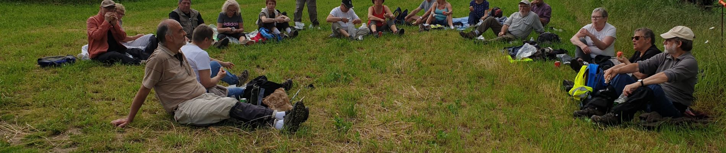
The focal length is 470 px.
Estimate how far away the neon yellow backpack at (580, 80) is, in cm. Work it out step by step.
Endpoints: (587, 65), (572, 98)
True size ≈ 39.9 cm
Size in the image = √((587 - 572)² + (98 - 65)²) = 36 px
Depth = focal length · true size / size in the image = 470 · 39.9 / 36 = 520.9 cm
